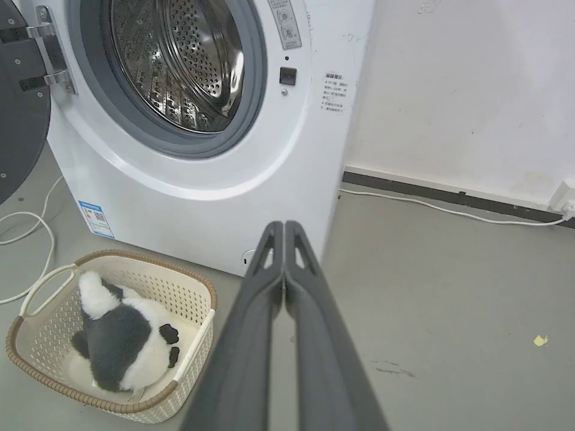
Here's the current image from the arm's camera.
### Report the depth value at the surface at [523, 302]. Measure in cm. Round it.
The surface at [523, 302] sits about 72 centimetres away.

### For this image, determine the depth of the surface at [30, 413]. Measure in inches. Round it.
It's 18 inches away.

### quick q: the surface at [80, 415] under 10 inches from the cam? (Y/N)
N

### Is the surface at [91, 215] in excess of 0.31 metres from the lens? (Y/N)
Y

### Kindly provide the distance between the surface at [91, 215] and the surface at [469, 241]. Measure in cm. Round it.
They're about 103 centimetres apart.

